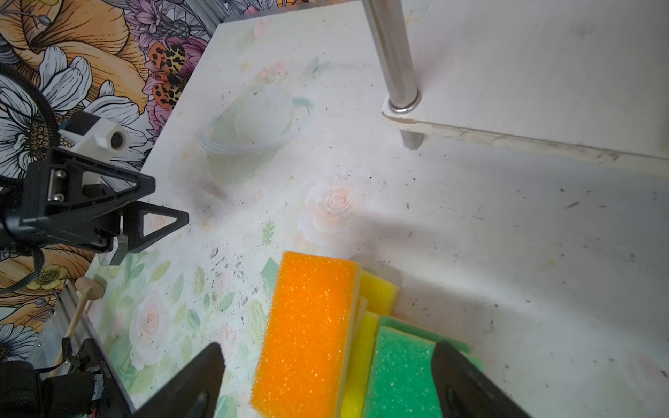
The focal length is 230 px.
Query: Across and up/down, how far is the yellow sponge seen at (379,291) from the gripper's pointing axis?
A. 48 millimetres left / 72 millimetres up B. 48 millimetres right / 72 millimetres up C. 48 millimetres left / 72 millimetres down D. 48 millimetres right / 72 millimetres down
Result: D. 48 millimetres right / 72 millimetres down
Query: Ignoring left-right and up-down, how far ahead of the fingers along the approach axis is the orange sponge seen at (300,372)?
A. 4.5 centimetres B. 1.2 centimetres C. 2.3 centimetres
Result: A. 4.5 centimetres
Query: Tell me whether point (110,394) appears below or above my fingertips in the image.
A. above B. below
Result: B. below
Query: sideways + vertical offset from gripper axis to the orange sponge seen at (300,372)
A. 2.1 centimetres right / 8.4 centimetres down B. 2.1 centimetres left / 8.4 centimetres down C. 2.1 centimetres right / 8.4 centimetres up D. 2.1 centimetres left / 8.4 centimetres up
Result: B. 2.1 centimetres left / 8.4 centimetres down
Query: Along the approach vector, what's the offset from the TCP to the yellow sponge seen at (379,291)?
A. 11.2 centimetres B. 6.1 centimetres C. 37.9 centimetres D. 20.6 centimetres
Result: A. 11.2 centimetres
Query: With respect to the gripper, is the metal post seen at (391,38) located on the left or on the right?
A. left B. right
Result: B. right
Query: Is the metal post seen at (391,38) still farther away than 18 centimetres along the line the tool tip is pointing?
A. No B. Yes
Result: A. No
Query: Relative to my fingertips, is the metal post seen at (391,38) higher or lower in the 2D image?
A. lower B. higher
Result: B. higher
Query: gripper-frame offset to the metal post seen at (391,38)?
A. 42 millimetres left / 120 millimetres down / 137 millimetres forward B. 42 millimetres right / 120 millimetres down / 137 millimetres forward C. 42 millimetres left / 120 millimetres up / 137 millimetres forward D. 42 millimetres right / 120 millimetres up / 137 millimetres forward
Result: D. 42 millimetres right / 120 millimetres up / 137 millimetres forward
